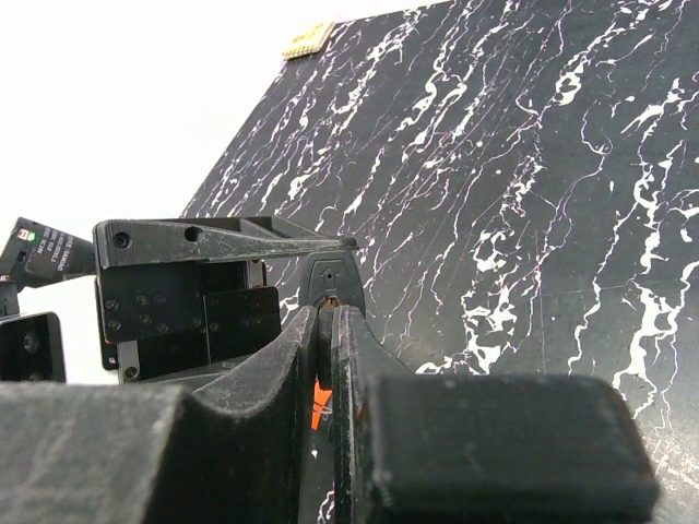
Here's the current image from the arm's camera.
Input: Answer this for the image: the spot at (33, 121) closer to the camera than the spot at (363, 322)? Reply YES or NO.
Output: NO.
Input: Answer this for the image: the spot at (110, 341) closer to the camera than the spot at (226, 221)? Reply YES or NO.
Output: YES.
Input: Answer this for the image: the spot at (227, 297) closer to the camera than the spot at (552, 46)? Reply YES or NO.
Output: YES.
Input: In the actual world, the spot at (226, 221) is how far from the spot at (552, 46)? (in meters)
Output: 0.420 m.
Input: Estimate the true distance between the spot at (675, 226) and the spot at (363, 322). (in meters)
Output: 0.299 m.
Input: I'd like the distance from the camera to the spot at (675, 226). (in meters)
Output: 0.307 m.
Input: The spot at (227, 297) to the spot at (110, 341), how far? (in meters)
Output: 0.065 m.
